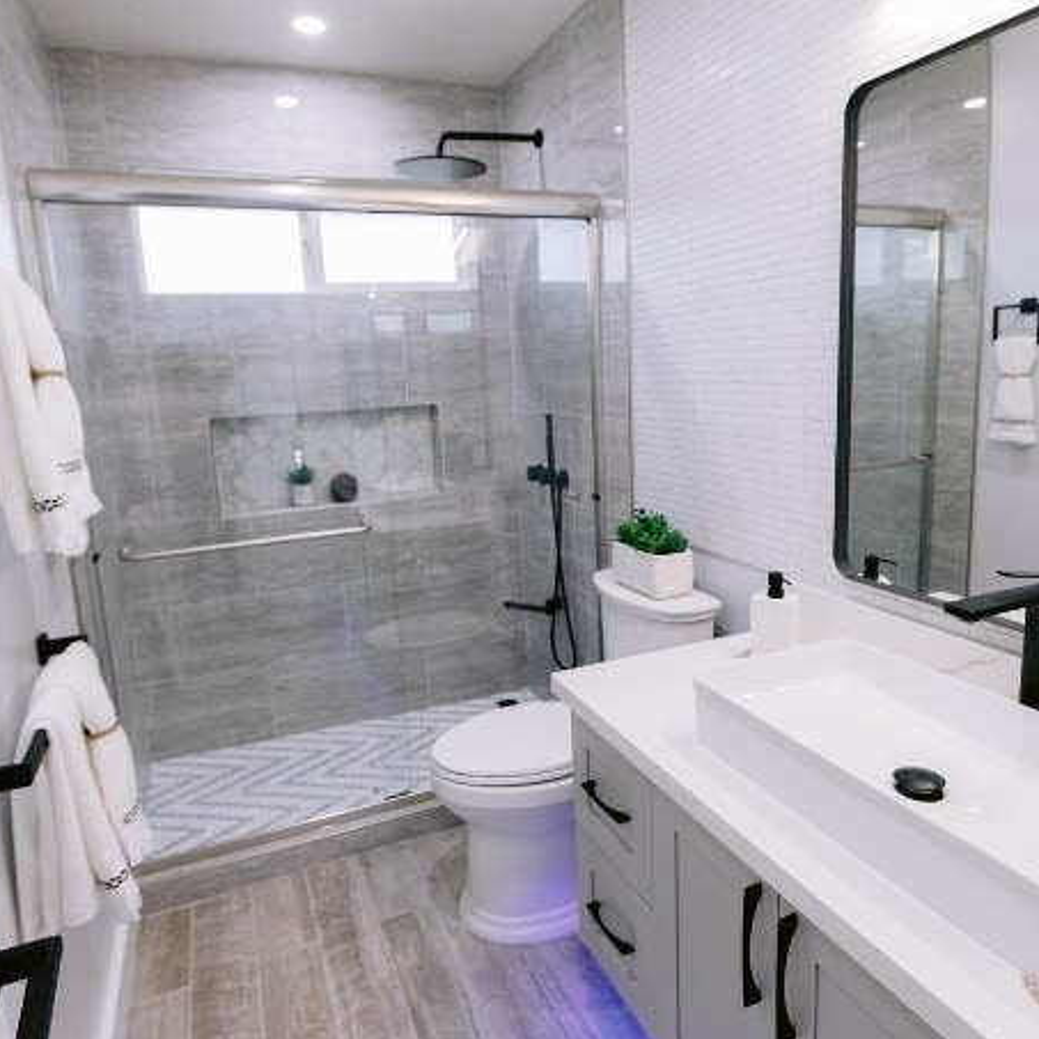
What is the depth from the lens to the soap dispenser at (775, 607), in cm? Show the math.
Edge pixels: (773, 570), (773, 651)
Physical size across the line of sight: about 17.8 cm
Apparent size = 651 - 570 = 81 px
Focal length: about 760 px
Depth = focal length * physical size / apparent size = 760 * 17.8 / 81 = 167.0 cm
